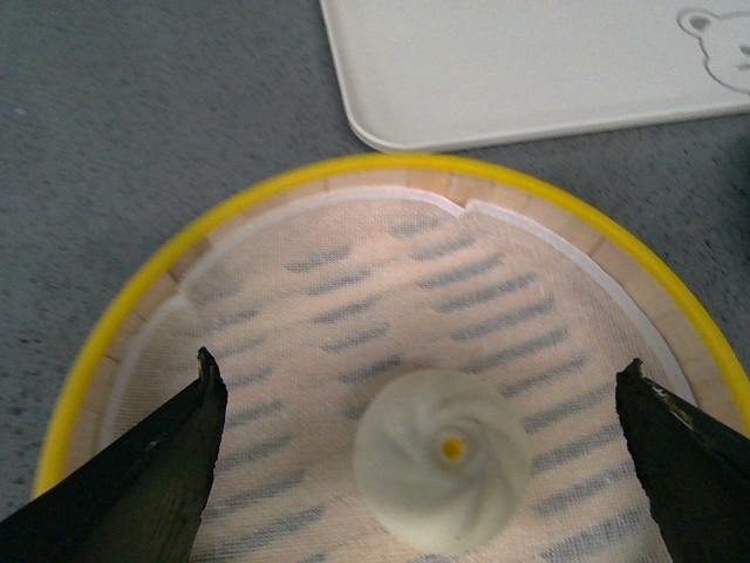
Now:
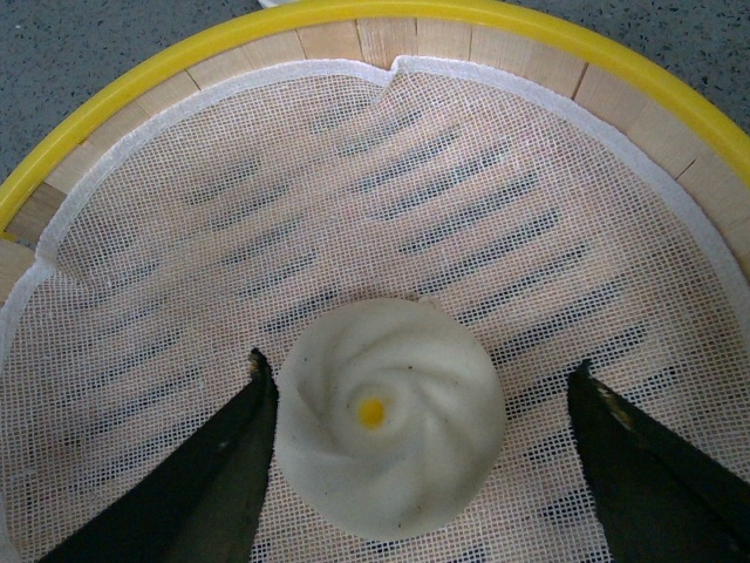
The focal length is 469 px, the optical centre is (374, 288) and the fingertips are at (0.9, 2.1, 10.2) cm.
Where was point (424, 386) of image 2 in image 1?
[486, 434]
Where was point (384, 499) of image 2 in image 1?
[450, 517]
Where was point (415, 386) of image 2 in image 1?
[481, 433]
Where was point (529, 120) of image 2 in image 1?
[555, 262]
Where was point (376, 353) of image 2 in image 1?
[454, 407]
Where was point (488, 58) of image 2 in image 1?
[535, 216]
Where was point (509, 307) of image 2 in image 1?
[529, 394]
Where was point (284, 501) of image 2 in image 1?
[348, 519]
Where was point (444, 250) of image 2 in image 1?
[485, 343]
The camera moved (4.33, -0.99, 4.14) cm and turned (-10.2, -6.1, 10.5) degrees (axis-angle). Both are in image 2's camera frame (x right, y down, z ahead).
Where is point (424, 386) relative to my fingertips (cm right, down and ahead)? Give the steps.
In image 1: (486, 434)
Lens distortion: small
Corrected for the turn = (486, 434) rotated by (10.2, 6.1, -10.5) degrees = (553, 323)
Parallax in x = 553 - 424 = 129 px
Pixels from centre = 553 - 374 = 179 px
Depth = (focal length · move right - pixels from centre · move ahead) / parallax = (469 · 4.33 - 179 · 4.14) / 129 = (2030.77 - 741.06) / 129 = 1289.71 / 129 = 10.0 cm
Right of the camera = (x - centre x) · depth / focal length = (424 - 374) · 10.0 / 469 = 1.1 cm
Down from the camera = (y - centre y) · depth / focal length = (386 - 288) · 10.0 / 469 = 2.1 cm
From the fingertips = (right, down, depth) - fingertips = (1.1, 2.1, 10.0) - (0.9, 2.1, 10.2) = (0.2, 0.0, -0.2) cm
Between the fingers? yes
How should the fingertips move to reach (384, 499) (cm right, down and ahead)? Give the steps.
In image 1: (450, 517)
Lens distortion: small
Corrected for the turn = (450, 517) rotated by (10.2, 6.1, -10.5) degrees = (527, 405)
Parallax in x = 527 - 384 = 143 px
Pixels from centre = 527 - 374 = 153 px
Depth = (focal length · move right - pixels from centre · move ahead) / parallax = (469 · 4.33 - 153 · 4.14) / 143 = (2030.77 - 633.42) / 143 = 1397.35 / 143 = 9.8 cm
Right of the camera = (x - centre x) · depth / focal length = (384 - 374) · 9.8 / 469 = 0.2 cm
Down from the camera = (y - centre y) · depth / focal length = (499 - 288) · 9.8 / 469 = 4.4 cm
From the fingertips = (right, down, depth) - fingertips = (0.2, 4.4, 9.8) - (0.9, 2.1, 10.2) = (-0.7, 2.3, -0.4) cm
Between the fingers? no
